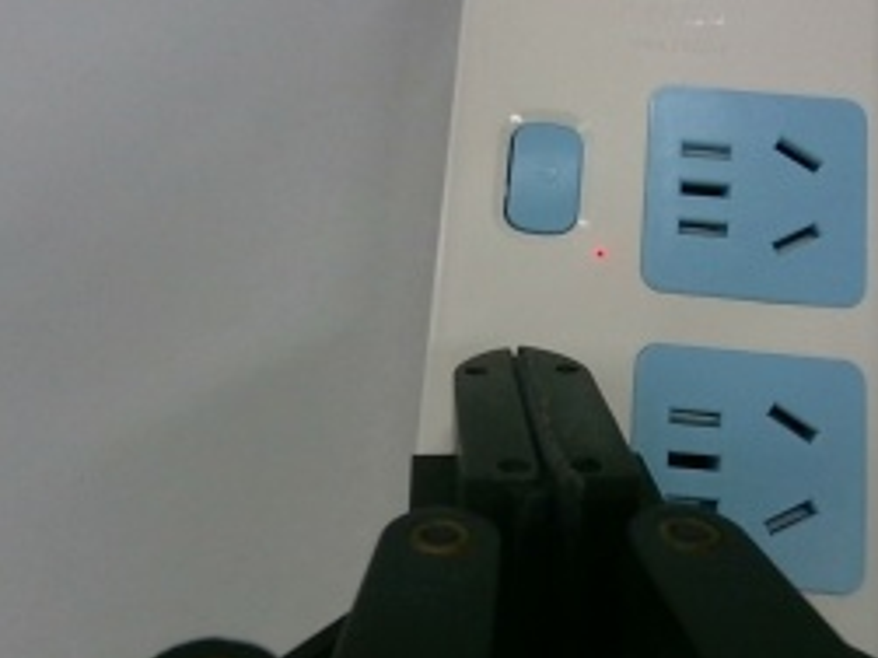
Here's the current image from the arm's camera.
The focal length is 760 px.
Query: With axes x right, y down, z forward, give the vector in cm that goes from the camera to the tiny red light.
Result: 2.3, -1.7, 12.0
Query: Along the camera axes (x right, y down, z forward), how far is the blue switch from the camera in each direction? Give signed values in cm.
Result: 1.5, -3.0, 12.3
